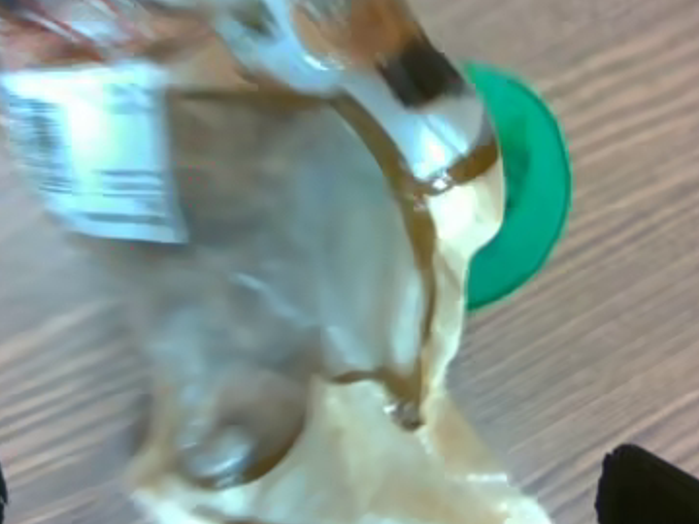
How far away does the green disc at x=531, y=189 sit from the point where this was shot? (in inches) 6.8 in from the camera.
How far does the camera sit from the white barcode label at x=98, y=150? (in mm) Around 146 mm.
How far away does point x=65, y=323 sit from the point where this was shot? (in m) Depth: 0.232 m.
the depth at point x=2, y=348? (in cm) About 22.9 cm.
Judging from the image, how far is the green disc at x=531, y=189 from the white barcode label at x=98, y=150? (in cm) I'd say 11.2 cm.
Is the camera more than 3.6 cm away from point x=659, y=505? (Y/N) Y
